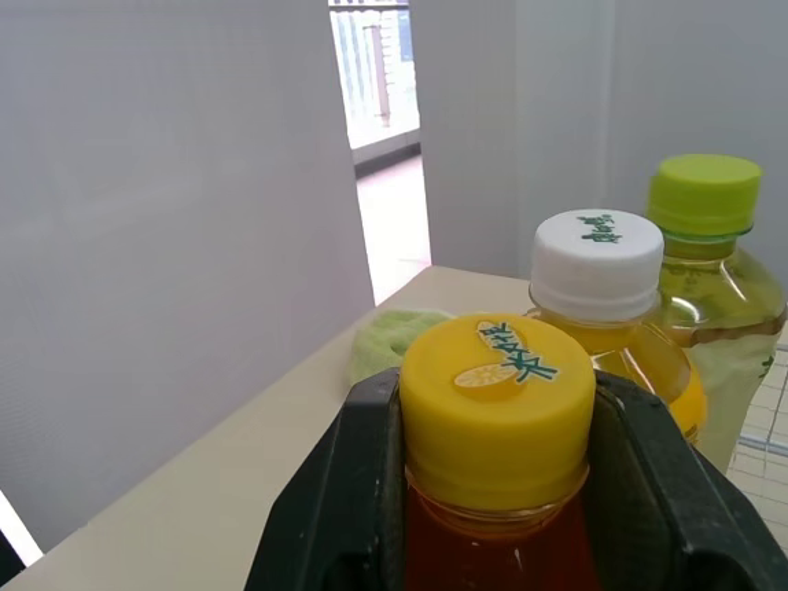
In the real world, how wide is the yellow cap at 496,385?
2.7 cm
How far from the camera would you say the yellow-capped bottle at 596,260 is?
10.4 cm
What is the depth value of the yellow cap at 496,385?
7.9 cm
